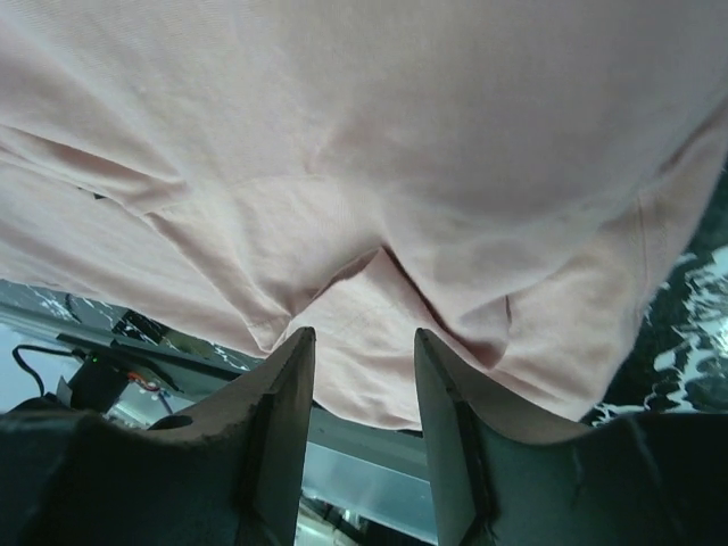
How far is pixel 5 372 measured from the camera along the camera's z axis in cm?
77.1

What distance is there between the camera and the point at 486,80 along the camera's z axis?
11.3 cm

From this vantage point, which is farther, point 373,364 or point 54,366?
point 54,366

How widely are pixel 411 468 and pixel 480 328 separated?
12.78 inches

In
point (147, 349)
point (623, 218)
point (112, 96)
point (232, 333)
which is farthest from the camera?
point (147, 349)

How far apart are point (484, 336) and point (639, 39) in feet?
0.40

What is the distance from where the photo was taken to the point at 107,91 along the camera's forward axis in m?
0.17

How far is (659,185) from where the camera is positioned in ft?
0.41

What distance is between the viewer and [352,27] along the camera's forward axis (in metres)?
0.12

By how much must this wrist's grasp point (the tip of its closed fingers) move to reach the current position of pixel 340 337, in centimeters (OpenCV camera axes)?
(-1.3, 1.3, 9.6)

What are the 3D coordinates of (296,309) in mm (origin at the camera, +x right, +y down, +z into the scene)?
(-40, 18, 250)

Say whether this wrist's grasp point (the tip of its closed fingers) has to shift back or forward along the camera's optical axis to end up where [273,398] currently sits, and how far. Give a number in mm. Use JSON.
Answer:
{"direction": "back", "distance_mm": 61}

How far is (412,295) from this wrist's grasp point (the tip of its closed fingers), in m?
0.04

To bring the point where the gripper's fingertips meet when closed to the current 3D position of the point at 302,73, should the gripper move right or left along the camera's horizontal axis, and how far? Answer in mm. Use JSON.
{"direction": "left", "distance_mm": 19}

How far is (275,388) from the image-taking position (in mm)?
93

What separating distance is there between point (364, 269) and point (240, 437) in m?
0.12

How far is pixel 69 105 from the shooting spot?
187 mm

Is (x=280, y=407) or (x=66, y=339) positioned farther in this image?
(x=66, y=339)

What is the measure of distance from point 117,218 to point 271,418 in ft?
0.80

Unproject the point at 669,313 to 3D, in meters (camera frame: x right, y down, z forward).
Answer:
(0.115, 0.014, 0.169)

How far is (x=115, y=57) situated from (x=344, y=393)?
0.827ft

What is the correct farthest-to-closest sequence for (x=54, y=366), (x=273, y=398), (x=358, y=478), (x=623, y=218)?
(x=54, y=366) > (x=358, y=478) > (x=623, y=218) > (x=273, y=398)

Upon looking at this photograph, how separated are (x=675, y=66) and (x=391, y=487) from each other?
567 mm

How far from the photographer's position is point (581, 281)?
0.532 ft

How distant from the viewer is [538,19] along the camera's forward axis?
0.10 meters

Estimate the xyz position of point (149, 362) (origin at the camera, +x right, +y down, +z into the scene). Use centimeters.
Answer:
(-26.8, 10.3, 54.2)

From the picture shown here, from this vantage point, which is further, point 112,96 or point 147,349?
point 147,349
